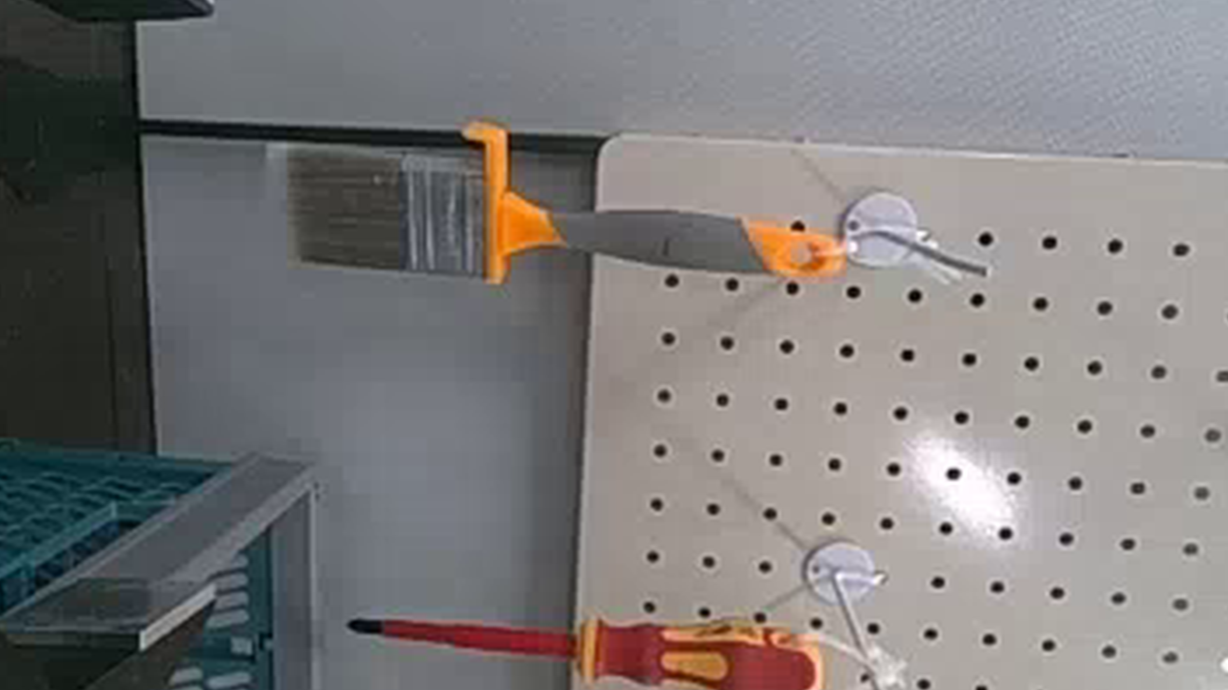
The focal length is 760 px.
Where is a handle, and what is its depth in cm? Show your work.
Pixel: (743, 663)
Opposite edges: (579, 663), (823, 663)
Span in the image = 823 - 579 = 244 px
True span ≈ 10.0 cm
Distance from the camera = focal length × true span / span in the image = 760 × 10.0 / 244 = 31.1 cm
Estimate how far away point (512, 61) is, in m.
0.387
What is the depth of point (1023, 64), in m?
0.366
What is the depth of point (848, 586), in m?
0.387
